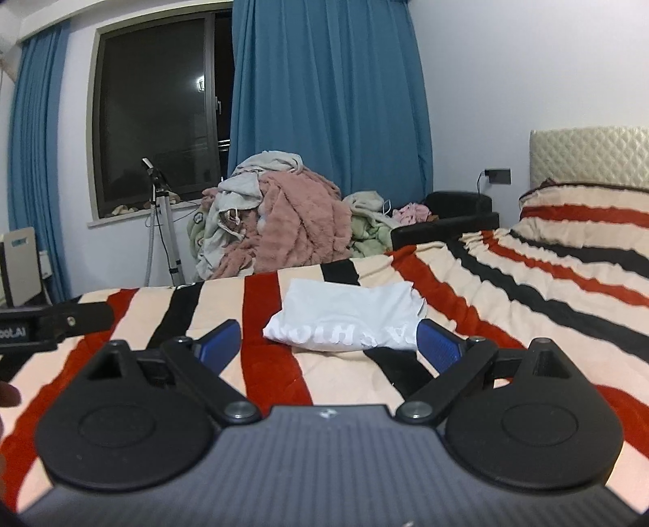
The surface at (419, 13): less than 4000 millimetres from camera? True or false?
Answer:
true
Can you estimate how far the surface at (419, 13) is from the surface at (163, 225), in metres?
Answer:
2.301 metres
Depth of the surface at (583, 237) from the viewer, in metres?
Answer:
0.721 metres
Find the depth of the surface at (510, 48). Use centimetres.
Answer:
110.7 centimetres
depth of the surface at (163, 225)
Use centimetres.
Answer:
143.0 centimetres
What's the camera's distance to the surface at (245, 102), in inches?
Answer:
63.6 inches
